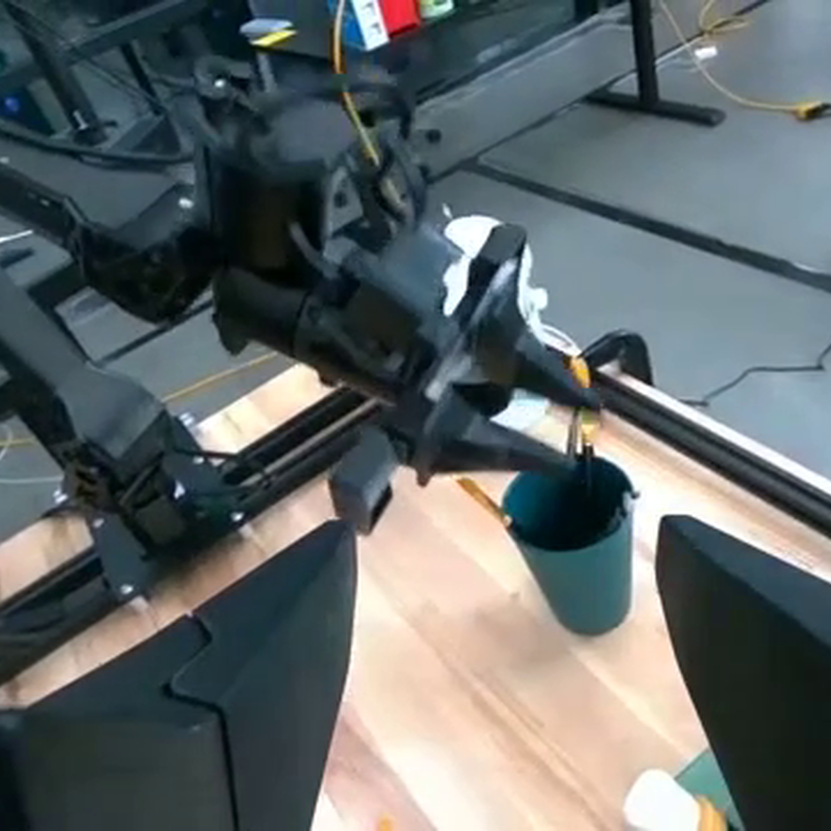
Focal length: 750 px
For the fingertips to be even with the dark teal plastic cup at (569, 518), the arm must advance 35 centimetres.
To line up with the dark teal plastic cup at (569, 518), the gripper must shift right.
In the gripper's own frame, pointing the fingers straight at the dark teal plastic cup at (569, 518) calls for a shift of 7 centimetres right and 18 centimetres down.
